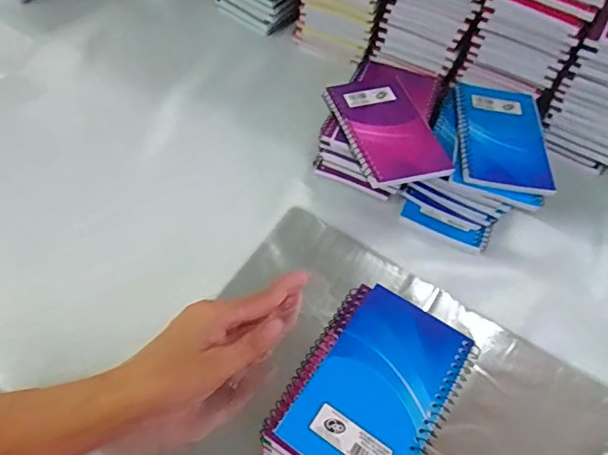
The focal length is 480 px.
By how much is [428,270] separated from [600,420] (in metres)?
0.173

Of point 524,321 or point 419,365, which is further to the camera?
point 524,321

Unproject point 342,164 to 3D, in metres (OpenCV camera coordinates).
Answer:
(0.038, -0.062, 0.475)

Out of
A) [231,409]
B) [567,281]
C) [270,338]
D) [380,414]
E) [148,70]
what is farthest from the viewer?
[148,70]

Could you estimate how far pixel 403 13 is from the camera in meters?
0.529

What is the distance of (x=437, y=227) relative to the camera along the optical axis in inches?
18.45

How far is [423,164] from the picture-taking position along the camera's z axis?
0.433m

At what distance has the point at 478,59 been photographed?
52.1 centimetres

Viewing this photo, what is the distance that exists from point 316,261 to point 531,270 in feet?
0.655

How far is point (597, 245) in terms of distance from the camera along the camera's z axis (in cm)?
47.0

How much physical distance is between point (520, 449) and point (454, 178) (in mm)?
226

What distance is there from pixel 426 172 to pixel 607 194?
22.4cm

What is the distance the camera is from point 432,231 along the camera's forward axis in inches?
18.33

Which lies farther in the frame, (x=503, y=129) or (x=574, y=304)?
(x=503, y=129)

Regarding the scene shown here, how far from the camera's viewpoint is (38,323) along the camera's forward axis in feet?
1.291

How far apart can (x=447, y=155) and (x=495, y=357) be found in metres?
0.187

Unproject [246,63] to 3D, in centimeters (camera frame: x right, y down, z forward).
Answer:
(-7.2, -20.3, 59.7)

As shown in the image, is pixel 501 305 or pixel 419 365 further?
pixel 501 305

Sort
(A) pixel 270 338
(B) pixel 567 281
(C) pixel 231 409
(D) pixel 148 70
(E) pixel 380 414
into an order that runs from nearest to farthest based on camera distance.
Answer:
(E) pixel 380 414 → (A) pixel 270 338 → (C) pixel 231 409 → (B) pixel 567 281 → (D) pixel 148 70

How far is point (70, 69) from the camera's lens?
0.583 meters

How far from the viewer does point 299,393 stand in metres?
0.312

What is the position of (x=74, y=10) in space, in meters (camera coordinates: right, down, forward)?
(-0.305, -0.289, 0.640)

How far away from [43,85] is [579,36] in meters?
0.572
